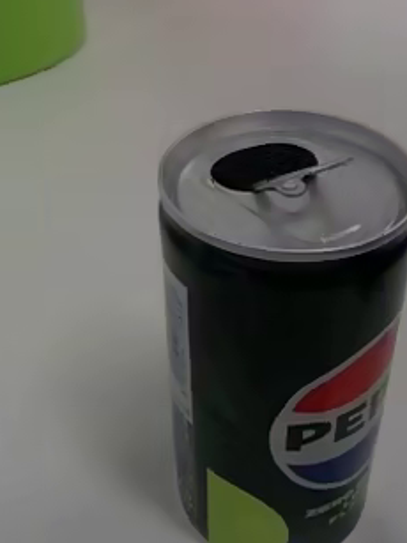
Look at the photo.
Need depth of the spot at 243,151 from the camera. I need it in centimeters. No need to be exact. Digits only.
15
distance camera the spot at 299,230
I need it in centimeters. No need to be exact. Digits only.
13
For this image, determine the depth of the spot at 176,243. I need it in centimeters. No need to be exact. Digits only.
13
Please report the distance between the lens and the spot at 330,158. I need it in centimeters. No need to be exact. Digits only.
14
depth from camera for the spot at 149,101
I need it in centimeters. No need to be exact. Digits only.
38
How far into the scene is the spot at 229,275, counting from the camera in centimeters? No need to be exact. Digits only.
13
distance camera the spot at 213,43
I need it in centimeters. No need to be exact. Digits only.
45
